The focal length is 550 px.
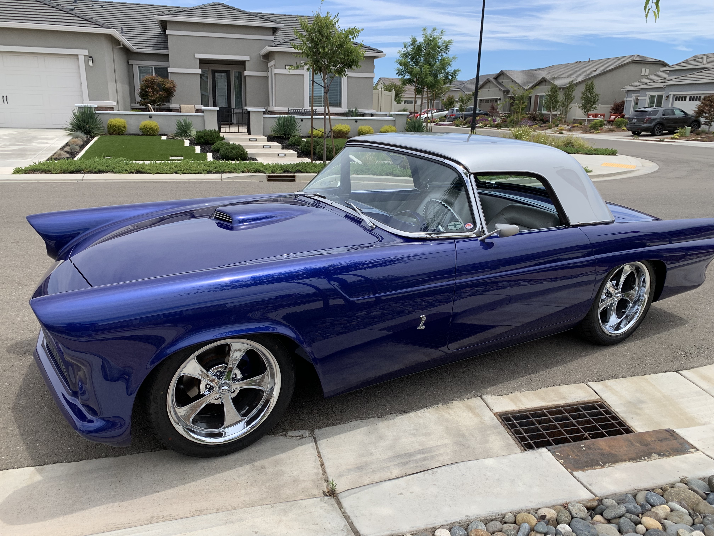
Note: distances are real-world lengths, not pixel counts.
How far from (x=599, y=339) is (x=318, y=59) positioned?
12.5 metres

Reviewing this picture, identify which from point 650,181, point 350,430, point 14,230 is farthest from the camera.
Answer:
point 650,181

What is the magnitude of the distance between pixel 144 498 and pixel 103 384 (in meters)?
0.55

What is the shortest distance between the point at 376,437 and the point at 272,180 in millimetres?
10370

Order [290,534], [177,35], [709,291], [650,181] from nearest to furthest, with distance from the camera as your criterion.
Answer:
[290,534] → [709,291] → [650,181] → [177,35]

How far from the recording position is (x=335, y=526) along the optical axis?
2.26m

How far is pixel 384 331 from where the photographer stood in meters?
2.85

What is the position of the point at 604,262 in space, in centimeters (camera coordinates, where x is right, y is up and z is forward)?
(166, 4, 368)

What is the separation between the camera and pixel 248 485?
253cm

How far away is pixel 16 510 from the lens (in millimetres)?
2303

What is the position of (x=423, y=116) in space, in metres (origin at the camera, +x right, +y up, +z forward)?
(6.33, 14.39, 52.16)

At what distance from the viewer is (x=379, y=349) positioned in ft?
9.48

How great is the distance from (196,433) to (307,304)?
2.72ft

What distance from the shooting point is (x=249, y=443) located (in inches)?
109

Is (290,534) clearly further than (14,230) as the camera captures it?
No

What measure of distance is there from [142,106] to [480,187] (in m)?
22.4

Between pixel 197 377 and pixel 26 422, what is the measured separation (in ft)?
3.59

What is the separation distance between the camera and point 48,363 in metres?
2.77

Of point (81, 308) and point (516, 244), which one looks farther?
point (516, 244)

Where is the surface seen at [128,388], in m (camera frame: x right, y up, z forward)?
(-0.97, -0.52, 2.34)

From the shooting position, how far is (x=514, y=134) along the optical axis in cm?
1952

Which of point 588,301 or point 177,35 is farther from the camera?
point 177,35

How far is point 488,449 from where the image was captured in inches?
112
